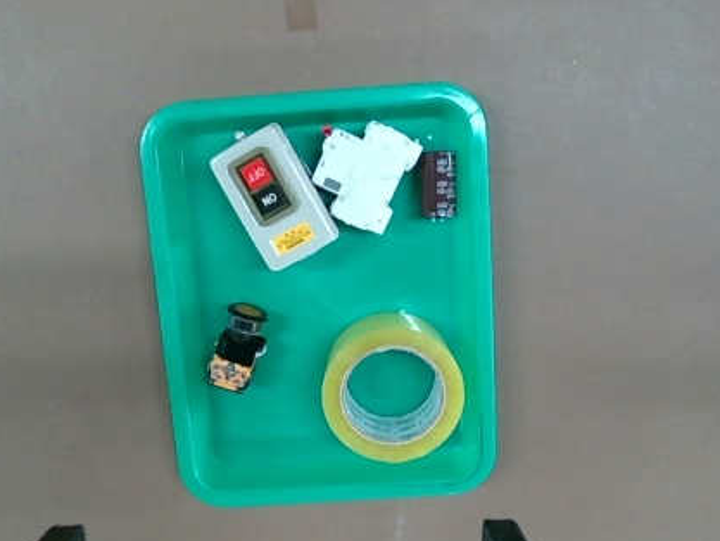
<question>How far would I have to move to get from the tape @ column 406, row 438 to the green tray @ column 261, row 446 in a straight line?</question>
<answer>131 mm.</answer>
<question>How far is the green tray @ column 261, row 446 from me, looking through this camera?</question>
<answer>581 mm.</answer>
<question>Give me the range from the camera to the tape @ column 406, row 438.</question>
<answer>532 mm.</answer>
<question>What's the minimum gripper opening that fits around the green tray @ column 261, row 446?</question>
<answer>262 mm.</answer>
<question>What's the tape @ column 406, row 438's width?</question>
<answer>108 mm.</answer>
